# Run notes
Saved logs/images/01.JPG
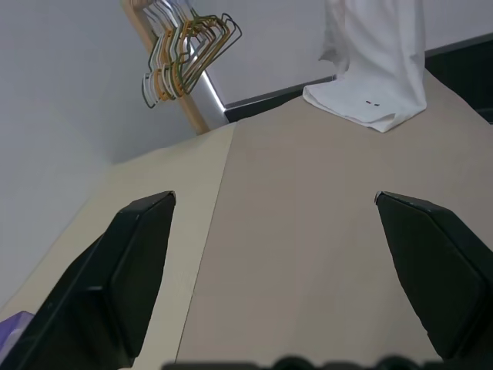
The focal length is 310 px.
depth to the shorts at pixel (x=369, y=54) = 59 cm
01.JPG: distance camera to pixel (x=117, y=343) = 7 cm
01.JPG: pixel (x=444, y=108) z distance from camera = 44 cm
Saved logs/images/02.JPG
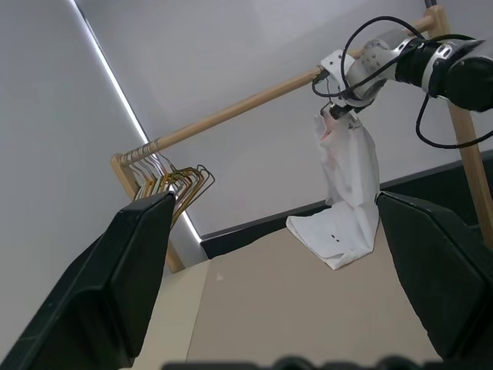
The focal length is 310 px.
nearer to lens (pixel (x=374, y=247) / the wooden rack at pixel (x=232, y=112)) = pixel (x=374, y=247)
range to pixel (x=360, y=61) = 44 cm
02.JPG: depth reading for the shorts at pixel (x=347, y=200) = 62 cm
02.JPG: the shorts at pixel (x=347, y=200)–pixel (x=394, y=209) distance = 55 cm
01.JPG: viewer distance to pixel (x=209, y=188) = 55 cm
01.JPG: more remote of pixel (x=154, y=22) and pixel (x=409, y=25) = pixel (x=154, y=22)
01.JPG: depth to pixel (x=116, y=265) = 6 cm
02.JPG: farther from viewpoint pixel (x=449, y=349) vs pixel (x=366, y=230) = pixel (x=366, y=230)
